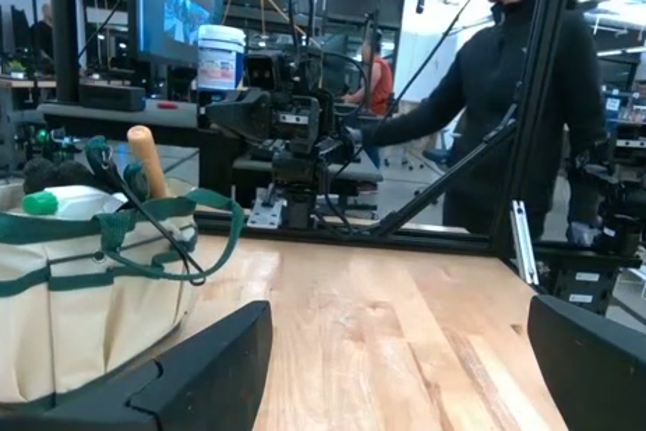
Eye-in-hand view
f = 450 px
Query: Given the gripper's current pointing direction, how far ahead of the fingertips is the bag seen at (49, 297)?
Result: The bag is 16.2 centimeters ahead.
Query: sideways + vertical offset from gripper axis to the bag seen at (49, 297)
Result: Move 20.9 centimeters left and 8.2 centimeters down.
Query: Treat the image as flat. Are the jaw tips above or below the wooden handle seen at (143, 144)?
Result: In the image, the jaw tips are below the wooden handle seen at (143, 144).
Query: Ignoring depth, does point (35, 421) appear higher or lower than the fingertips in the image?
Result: In the image, point (35, 421) appears lower than the fingertips.
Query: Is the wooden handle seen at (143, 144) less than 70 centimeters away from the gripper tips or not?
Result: yes
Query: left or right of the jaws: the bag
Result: That's left.
